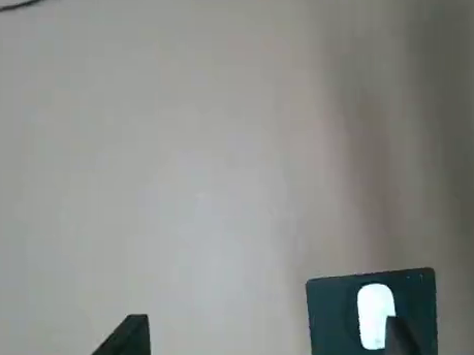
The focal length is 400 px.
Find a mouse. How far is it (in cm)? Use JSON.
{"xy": [376, 304], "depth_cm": 64.0}
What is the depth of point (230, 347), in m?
0.656
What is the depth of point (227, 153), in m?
0.603
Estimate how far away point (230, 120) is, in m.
0.595
